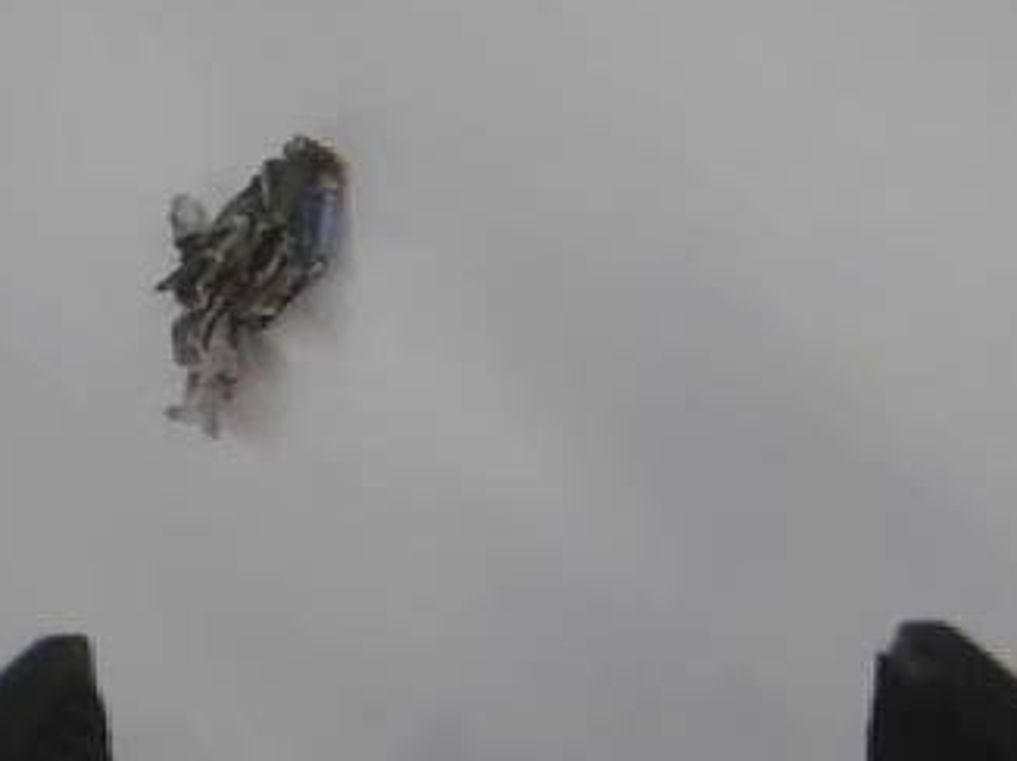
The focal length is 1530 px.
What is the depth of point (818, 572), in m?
0.271
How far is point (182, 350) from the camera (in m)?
0.273
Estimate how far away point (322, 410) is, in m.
0.283
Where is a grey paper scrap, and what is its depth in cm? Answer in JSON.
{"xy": [248, 266], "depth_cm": 27.0}
